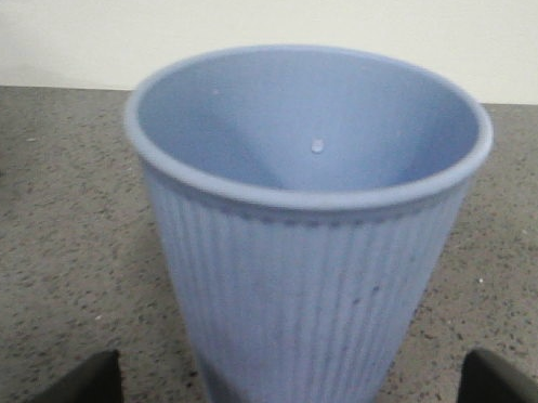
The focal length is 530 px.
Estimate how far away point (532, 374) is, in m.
0.20
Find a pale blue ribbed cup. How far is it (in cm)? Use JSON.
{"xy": [310, 169], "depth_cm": 15.8}
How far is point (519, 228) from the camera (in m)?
0.28
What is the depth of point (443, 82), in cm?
13.5
